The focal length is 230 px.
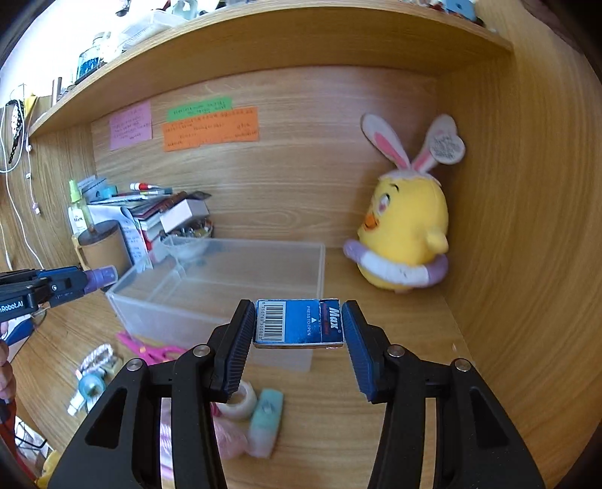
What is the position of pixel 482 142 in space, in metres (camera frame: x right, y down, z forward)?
(0.231, -0.133, 0.196)

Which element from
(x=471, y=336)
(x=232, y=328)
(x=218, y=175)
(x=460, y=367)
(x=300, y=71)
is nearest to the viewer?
(x=460, y=367)

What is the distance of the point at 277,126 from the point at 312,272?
256 mm

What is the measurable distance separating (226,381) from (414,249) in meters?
0.267

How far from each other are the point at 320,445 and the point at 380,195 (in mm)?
311

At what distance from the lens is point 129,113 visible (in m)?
0.354

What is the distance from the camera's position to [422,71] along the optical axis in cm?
25.9

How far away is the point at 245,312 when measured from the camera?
105 mm

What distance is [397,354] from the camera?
2.92 inches

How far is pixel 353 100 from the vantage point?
12.82 inches

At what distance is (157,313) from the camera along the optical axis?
8.26 inches

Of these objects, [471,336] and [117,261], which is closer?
[471,336]

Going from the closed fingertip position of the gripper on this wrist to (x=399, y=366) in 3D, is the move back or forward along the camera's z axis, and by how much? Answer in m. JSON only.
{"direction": "back", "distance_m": 0.061}

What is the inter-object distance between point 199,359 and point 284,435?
0.161 m

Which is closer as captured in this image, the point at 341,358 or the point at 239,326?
the point at 239,326

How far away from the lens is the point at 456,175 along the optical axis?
0.270 meters

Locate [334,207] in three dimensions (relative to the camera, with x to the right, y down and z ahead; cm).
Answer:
(7.1, -7.8, 42.5)

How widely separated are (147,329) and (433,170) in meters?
0.499

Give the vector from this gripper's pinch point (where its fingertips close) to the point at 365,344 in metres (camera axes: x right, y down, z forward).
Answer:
(0.026, 0.001, -0.047)

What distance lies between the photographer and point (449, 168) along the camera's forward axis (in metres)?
0.290

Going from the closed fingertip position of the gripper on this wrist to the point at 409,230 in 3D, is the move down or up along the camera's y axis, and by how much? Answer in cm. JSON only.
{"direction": "up", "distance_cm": 6.0}

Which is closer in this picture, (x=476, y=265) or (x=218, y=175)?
(x=476, y=265)

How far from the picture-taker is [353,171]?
388mm

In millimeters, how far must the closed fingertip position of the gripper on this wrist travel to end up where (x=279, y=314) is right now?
14

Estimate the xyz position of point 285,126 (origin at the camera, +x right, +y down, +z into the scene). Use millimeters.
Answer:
(-19, -213, 364)

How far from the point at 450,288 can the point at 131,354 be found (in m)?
0.463

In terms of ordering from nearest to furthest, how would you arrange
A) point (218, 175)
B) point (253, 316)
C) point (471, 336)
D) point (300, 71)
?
1. point (253, 316)
2. point (471, 336)
3. point (300, 71)
4. point (218, 175)
